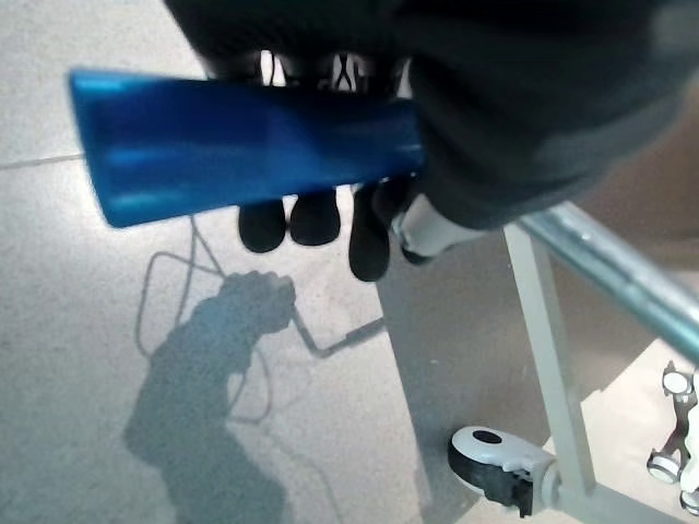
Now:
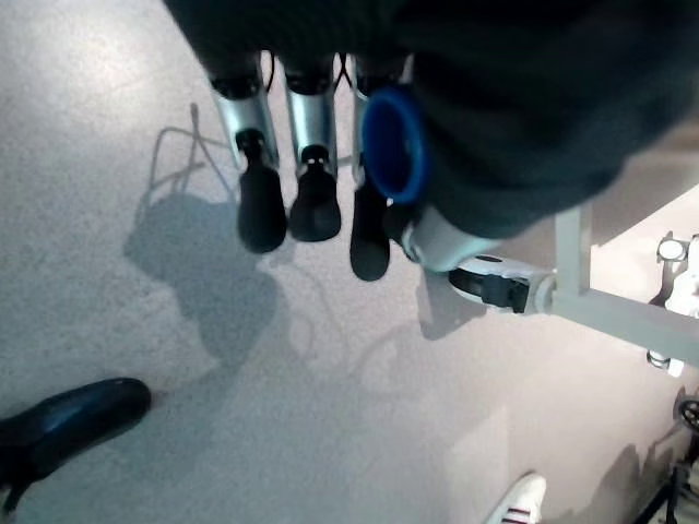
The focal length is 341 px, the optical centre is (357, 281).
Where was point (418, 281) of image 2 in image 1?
[415, 464]
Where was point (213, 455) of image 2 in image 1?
out of view
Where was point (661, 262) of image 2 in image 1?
[669, 395]
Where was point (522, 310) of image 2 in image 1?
[529, 512]
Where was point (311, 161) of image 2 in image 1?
moved
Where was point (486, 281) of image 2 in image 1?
[487, 472]
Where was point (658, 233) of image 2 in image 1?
[658, 363]
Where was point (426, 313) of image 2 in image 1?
[427, 501]
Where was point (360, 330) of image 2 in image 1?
out of view
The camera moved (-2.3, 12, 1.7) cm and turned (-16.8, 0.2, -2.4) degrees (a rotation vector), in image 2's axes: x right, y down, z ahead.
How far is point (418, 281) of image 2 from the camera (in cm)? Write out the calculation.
In image 1: (415, 464)
Lens distortion: small
Without the rotation = (415, 464) rotated by (16.8, -0.2, 2.4) degrees = (403, 352)
Disparity in y = 352 - 281 = 71 px
Pixels from centre = 352 - 281 = 71 px
Depth = (focal length * move down - pixels from centre * move ahead) / disparity = (341 * 12 - 71 * 1.7) / 71 = (4092 - 120.7) / 71 = 3971.3 / 71 = 55.9 cm
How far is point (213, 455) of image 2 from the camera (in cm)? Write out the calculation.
In image 1: out of view, so can't triangulate
Estimated depth ~ 47.6 cm
